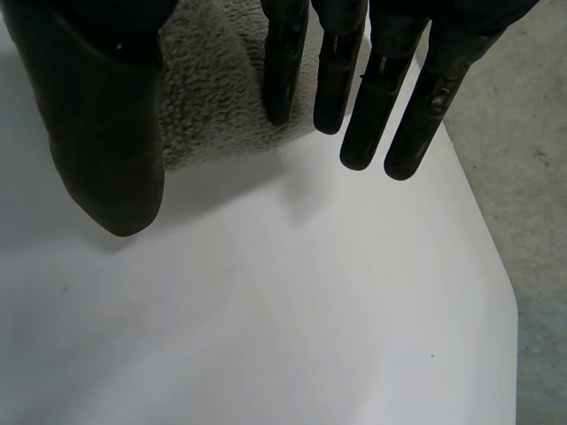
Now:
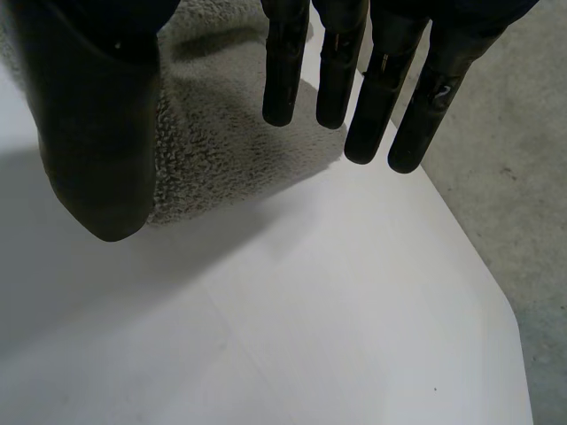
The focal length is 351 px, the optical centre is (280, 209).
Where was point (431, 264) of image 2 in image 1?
[446, 238]
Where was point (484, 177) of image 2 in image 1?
[514, 159]
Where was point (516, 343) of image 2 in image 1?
[513, 329]
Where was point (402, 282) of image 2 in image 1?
[416, 250]
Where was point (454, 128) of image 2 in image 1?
[492, 102]
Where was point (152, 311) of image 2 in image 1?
[160, 230]
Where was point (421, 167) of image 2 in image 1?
[449, 140]
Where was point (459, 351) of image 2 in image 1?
[460, 328]
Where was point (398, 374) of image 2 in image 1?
[400, 339]
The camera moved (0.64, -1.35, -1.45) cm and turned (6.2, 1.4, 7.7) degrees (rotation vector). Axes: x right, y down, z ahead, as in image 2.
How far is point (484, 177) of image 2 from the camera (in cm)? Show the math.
In image 1: (514, 159)
Lens distortion: small
With the camera's turn undone = (514, 159) rotated by (-6.2, -1.4, -7.7) degrees = (493, 168)
Disparity in x = 493 − 484 = 9 px, too small to triangulate
Depth by eye ≈ 58.0 cm
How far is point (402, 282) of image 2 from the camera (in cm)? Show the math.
In image 1: (416, 250)
Lens distortion: small
With the camera's turn undone = (416, 250) rotated by (-6.2, -1.4, -7.7) degrees = (415, 270)
Disparity in x = 415 − 402 = 13 px
Pixels from centre = 415 − 280 = 135 px
Depth = (focal length × move right − pixels from centre × move ahead) ÷ disparity = (351 × 0.64 − 135 × (-1.45)) ÷ 13 = (224.64 − (-195.75)) ÷ 13 = 420.39 ÷ 13 = 32.3 cm
